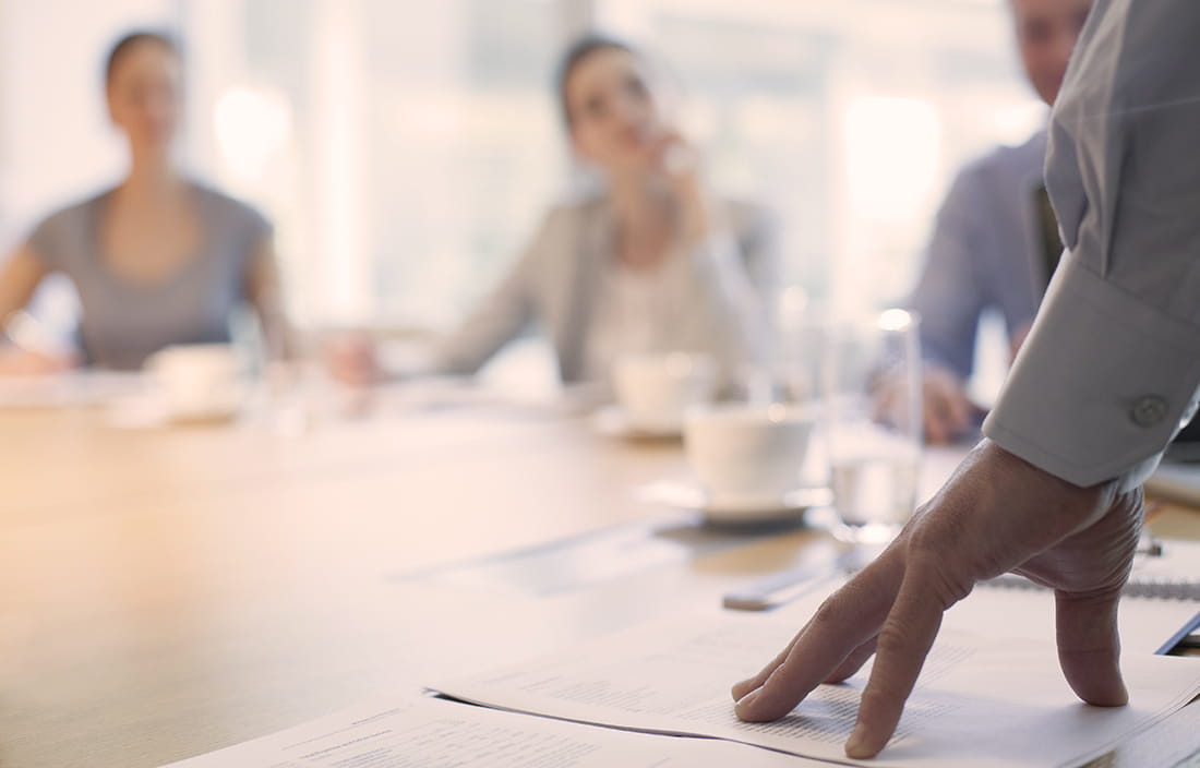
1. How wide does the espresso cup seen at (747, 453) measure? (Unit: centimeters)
8.7 cm
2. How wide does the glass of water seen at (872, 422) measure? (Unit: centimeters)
6.5 cm
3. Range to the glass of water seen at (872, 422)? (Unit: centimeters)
132.2 cm
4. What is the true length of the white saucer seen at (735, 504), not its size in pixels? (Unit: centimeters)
13.6 cm
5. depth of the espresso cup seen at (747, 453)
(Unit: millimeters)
1383 mm
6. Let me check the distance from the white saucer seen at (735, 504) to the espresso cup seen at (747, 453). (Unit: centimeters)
3.9 cm
